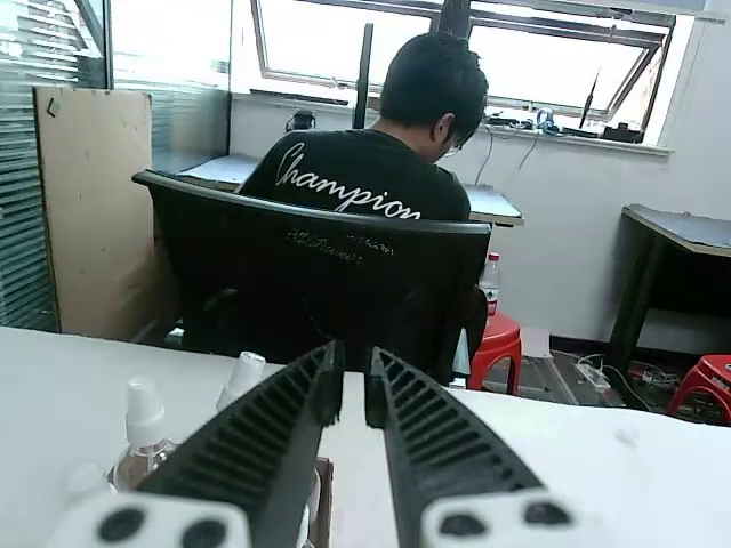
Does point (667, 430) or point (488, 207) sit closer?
point (667, 430)

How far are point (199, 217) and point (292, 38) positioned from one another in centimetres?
164.8

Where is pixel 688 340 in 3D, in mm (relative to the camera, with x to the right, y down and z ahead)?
(1279, 271, 2117)

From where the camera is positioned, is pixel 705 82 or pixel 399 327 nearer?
pixel 399 327

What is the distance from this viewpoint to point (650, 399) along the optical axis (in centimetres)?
191.4

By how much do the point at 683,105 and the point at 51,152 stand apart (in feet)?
6.710

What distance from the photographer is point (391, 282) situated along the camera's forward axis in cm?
69.9

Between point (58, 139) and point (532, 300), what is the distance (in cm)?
183.8

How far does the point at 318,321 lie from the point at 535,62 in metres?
1.701

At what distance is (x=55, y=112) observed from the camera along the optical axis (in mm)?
1073

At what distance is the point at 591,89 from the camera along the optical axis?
6.619 feet

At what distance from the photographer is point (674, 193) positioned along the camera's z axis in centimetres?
203.0

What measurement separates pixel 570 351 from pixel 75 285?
1.887 metres

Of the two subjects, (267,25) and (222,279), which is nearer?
(222,279)

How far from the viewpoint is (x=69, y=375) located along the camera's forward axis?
1.755ft

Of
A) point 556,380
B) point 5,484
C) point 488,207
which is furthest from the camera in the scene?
point 556,380

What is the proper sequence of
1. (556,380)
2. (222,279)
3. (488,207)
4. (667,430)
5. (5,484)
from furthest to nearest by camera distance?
1. (556,380)
2. (488,207)
3. (222,279)
4. (667,430)
5. (5,484)

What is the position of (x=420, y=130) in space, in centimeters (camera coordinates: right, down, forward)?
(8.2, -26.1, 93.5)

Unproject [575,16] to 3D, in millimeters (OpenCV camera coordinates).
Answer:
(744, -965, 1931)

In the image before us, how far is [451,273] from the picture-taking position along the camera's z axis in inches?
27.57

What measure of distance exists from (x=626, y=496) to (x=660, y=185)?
1.861 m

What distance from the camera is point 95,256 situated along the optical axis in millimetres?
1262

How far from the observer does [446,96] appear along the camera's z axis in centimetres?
90.2
